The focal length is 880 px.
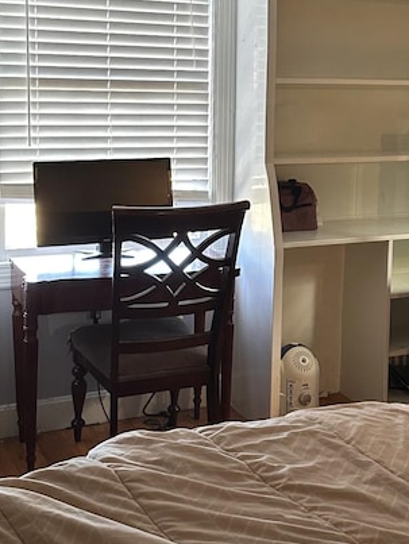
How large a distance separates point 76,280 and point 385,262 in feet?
4.39

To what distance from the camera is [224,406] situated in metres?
3.23

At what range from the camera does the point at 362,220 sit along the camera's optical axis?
3.93 meters

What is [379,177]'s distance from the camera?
3989mm

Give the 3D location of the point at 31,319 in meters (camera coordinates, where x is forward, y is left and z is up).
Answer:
(3.09, 0.60, -0.16)

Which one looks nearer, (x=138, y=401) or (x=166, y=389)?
(x=166, y=389)

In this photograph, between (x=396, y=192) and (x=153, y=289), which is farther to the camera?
(x=396, y=192)

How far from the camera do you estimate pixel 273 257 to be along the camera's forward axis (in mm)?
3350

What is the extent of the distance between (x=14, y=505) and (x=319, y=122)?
262 centimetres

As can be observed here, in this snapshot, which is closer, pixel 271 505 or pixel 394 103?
pixel 271 505

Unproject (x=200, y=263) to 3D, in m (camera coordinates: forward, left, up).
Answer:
(3.33, 0.02, 0.03)

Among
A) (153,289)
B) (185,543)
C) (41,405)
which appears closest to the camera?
(185,543)

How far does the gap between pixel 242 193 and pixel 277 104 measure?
428 mm

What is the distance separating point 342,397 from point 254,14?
5.74ft

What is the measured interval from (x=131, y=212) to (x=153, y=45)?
3.44 ft

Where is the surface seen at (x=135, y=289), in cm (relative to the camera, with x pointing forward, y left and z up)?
(298, 23, -6)

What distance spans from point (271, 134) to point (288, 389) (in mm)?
1040

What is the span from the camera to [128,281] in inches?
117

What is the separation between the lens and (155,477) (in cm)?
168

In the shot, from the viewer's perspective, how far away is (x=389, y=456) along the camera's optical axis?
5.86 feet

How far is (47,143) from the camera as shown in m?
3.43

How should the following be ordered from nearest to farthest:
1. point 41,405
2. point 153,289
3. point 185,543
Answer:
1. point 185,543
2. point 153,289
3. point 41,405

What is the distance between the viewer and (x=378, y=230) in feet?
12.1
